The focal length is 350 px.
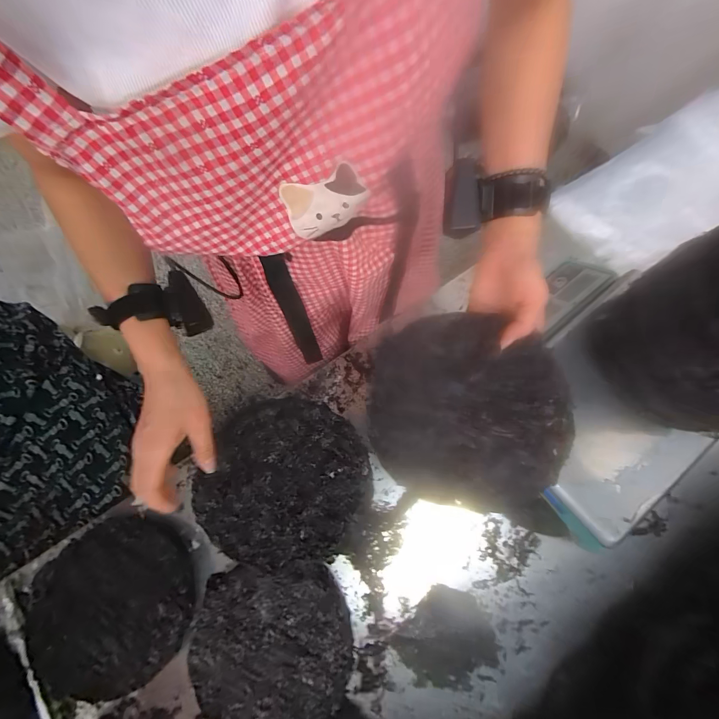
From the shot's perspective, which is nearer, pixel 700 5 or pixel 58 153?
pixel 58 153

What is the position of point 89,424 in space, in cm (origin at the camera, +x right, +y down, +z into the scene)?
(-49.1, 11.8, 63.1)

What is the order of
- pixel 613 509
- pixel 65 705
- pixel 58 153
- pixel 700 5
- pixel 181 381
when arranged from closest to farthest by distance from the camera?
pixel 58 153 < pixel 181 381 < pixel 613 509 < pixel 65 705 < pixel 700 5

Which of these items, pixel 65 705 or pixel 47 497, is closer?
pixel 65 705

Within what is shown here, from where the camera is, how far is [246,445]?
1.459 feet

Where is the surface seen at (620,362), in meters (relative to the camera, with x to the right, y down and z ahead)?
(0.325, 0.004, 0.428)

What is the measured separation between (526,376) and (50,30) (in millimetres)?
388

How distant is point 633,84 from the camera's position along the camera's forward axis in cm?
104.4

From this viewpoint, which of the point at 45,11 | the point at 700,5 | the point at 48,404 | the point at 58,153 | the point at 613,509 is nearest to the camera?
the point at 45,11

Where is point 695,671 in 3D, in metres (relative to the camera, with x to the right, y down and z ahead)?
(0.386, 0.359, 0.391)

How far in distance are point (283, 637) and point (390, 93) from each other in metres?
0.58

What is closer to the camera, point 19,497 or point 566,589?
point 566,589

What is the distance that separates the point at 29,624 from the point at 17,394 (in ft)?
1.10

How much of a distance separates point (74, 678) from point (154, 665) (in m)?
0.10

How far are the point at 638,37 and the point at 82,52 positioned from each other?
4.972 ft

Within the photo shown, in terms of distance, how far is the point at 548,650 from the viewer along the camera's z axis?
473mm

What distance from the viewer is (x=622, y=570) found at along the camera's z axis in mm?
501

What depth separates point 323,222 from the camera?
0.27m

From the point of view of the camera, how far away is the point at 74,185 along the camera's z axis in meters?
0.30

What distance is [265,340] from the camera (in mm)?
606

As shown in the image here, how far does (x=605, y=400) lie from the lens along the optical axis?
459mm

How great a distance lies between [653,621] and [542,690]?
17.4 cm

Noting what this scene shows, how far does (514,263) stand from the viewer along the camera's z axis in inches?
12.96
